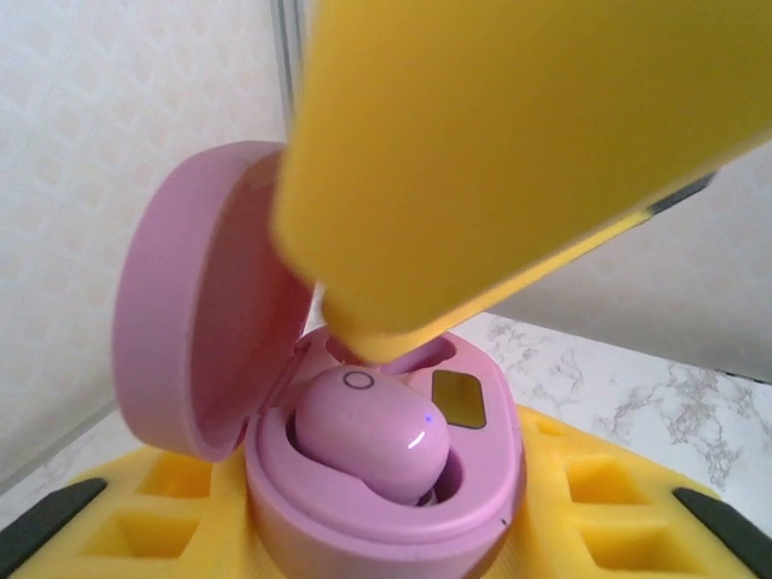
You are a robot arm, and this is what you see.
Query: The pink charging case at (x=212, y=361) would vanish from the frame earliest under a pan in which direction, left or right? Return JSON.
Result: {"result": "right"}
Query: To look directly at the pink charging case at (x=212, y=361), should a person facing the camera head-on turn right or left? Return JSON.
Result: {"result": "right"}
